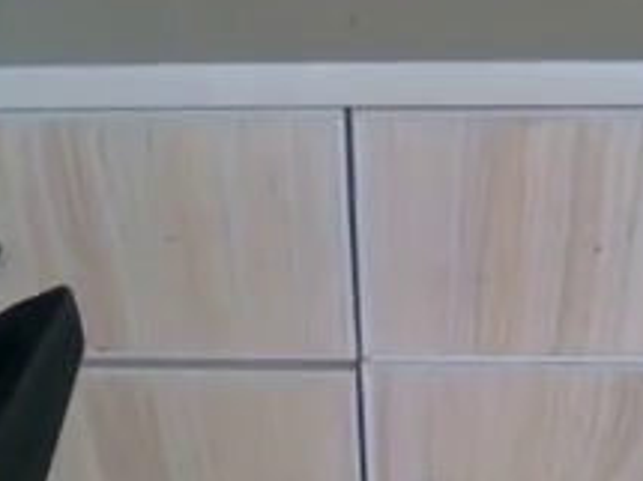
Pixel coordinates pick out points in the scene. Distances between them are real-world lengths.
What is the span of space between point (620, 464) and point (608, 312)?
103mm

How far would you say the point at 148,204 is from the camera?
0.429 meters

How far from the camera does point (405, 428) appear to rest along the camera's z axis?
49.1cm

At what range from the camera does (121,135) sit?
0.411m

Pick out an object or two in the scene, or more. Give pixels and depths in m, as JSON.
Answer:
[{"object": "drawer fronts", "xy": [40, 237], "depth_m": 0.443}]

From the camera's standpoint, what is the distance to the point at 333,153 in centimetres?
40.8

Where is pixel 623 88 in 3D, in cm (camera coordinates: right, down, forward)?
(11.7, -5.8, 37.6)

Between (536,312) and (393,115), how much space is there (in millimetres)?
119

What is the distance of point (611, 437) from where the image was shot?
0.483 m

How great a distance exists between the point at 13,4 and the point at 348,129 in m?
0.166

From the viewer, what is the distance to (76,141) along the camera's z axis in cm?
41.5

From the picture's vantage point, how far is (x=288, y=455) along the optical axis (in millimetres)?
506

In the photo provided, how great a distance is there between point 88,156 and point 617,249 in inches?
8.98

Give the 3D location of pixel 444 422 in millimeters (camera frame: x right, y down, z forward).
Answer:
(63, 93, 486)

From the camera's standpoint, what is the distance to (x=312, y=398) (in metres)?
0.483
